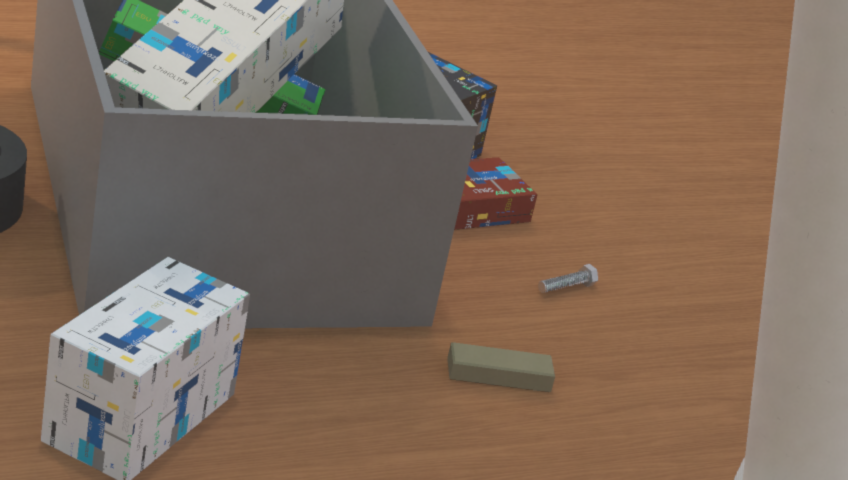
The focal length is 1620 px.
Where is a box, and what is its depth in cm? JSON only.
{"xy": [143, 368], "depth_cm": 96.2}
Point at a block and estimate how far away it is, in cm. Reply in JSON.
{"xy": [500, 367], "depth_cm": 115.8}
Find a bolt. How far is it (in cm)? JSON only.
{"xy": [571, 279], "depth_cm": 129.7}
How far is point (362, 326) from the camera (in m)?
1.20
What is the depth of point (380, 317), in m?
1.20
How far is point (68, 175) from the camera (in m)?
1.20
